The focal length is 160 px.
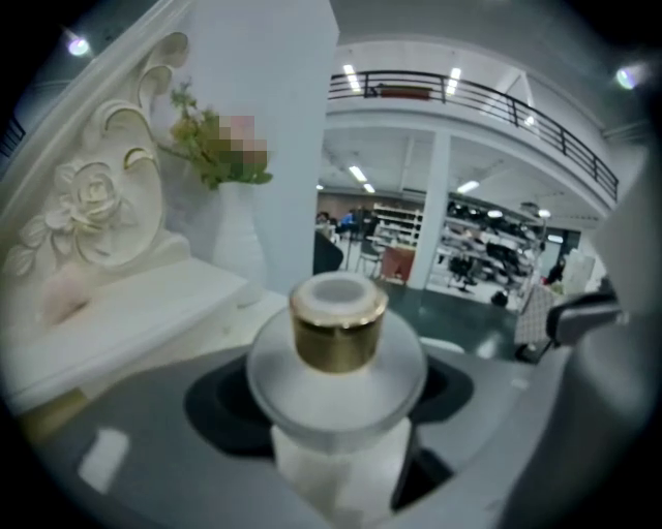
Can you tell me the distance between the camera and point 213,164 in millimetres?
160

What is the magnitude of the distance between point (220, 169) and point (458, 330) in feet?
7.371

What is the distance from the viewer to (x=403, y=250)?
2.318 m

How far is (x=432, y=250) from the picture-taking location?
2.026 m

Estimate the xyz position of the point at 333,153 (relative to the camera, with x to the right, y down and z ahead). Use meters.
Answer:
(0.043, -2.574, 3.141)

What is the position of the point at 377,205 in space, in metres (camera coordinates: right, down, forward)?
(1.180, -1.564, 3.830)

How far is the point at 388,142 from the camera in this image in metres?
2.240

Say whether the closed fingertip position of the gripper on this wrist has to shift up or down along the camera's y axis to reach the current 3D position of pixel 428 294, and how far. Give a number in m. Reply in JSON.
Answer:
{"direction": "down", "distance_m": 0.437}

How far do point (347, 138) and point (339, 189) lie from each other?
5.302 feet

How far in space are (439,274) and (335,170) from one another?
11.254ft

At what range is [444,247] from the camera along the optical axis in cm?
207.8

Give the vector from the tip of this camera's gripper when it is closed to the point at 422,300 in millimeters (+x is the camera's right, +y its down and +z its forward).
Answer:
(1340, 472, 1987)

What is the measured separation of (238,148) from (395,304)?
2110mm

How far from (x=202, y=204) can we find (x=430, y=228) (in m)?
2.421

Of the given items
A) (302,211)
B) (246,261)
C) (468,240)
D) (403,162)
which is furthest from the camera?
(403,162)

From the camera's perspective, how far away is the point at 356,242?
11.159 feet

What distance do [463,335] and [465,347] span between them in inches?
8.81

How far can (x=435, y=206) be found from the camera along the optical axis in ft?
6.057

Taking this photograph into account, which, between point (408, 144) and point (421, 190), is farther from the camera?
point (421, 190)

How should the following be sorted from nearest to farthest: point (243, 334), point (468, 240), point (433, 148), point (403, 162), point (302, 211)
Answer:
point (243, 334)
point (302, 211)
point (433, 148)
point (468, 240)
point (403, 162)

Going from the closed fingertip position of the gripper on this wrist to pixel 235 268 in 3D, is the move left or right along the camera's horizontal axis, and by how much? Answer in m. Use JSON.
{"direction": "left", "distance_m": 0.156}

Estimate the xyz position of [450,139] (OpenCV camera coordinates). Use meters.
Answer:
(1.627, -1.718, 1.477)

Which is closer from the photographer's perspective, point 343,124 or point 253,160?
point 253,160

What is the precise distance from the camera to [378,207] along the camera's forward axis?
12.608 feet

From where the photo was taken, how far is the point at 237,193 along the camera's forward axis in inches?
7.84

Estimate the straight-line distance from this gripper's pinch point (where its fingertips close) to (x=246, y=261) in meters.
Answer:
0.197

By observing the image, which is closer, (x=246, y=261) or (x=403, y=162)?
(x=246, y=261)
